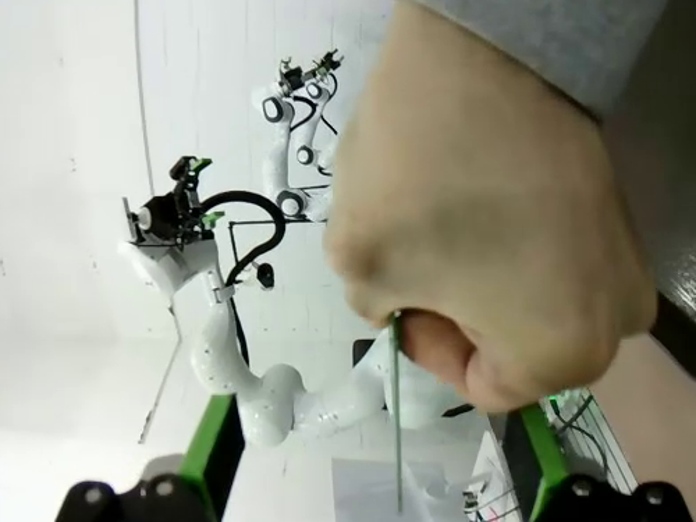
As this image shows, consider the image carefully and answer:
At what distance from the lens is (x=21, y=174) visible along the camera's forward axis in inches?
124.50

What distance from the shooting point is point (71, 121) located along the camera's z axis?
3043 millimetres

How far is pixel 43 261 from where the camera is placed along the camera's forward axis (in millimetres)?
3511

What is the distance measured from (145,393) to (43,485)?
3.576ft

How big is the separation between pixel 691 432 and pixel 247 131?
3.187m

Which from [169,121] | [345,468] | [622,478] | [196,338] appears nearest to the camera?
[622,478]

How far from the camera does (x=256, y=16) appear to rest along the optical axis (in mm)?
2885

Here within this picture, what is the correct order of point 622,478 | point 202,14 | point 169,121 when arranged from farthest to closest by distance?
point 169,121, point 202,14, point 622,478

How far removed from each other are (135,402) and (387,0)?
3312 millimetres

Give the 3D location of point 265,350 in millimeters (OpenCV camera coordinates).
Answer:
(-668, 714, 3921)

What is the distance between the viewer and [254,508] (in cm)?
271.0

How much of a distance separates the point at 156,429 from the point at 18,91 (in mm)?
2613

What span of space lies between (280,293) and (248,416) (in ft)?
8.945

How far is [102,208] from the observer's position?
3366mm

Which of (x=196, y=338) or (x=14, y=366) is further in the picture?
(x=14, y=366)

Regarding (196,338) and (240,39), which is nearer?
(196,338)

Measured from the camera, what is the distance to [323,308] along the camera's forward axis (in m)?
3.797

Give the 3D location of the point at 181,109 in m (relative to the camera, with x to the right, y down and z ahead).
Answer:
(-1.121, -1.016, 3.113)

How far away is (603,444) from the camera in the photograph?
80.5 cm

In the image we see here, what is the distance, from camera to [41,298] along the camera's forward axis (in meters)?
3.663

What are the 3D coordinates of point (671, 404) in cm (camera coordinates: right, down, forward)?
(35.5, 15.8, 45.1)

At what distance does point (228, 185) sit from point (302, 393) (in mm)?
2560
